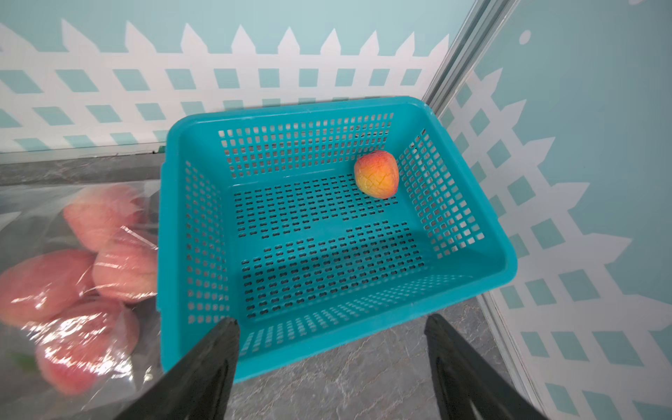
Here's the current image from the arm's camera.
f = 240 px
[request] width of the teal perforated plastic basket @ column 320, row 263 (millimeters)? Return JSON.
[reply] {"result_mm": 363}
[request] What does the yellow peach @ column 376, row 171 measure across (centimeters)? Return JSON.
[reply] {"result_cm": 6.5}
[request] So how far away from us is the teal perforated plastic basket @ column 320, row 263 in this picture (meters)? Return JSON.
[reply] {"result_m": 0.332}
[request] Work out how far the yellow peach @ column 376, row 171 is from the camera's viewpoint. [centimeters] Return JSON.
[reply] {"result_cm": 34.2}
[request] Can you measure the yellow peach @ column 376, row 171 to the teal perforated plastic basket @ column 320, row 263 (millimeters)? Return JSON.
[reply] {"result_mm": 147}
